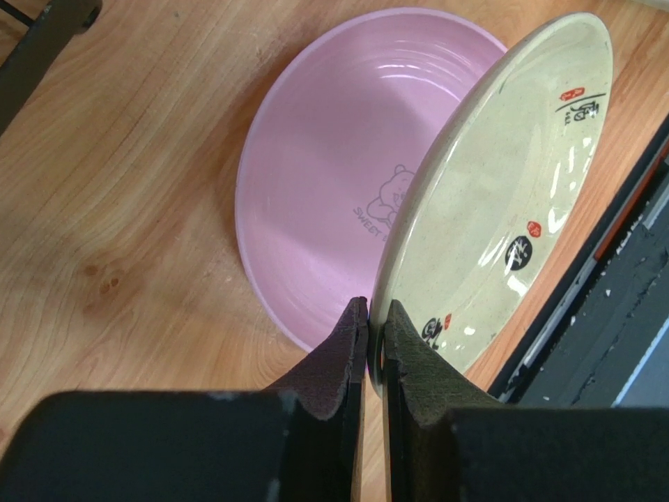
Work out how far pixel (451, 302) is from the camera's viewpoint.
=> 0.190 m
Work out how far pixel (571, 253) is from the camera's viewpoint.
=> 0.345 m
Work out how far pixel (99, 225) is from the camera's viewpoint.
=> 0.219 m
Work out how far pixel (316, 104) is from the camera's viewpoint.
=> 0.224 m
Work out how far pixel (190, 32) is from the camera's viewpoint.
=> 0.212 m
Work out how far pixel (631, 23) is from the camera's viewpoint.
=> 0.308 m
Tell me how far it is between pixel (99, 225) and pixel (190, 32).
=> 0.098 m
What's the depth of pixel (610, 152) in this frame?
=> 0.332 m
